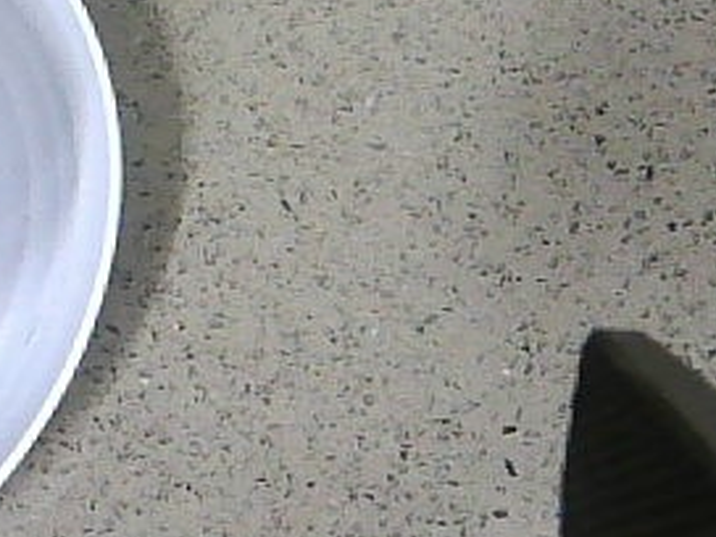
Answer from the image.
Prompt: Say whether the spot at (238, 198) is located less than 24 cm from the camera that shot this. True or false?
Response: False

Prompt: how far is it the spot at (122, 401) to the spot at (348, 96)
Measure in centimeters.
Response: Approx. 10.4 cm

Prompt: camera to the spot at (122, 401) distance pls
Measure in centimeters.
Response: Approx. 34.7 cm

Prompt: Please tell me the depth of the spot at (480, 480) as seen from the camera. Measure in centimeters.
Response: Approx. 34.0 cm

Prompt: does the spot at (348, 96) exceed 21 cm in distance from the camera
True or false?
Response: True

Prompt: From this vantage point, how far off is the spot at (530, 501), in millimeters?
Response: Approx. 339 mm

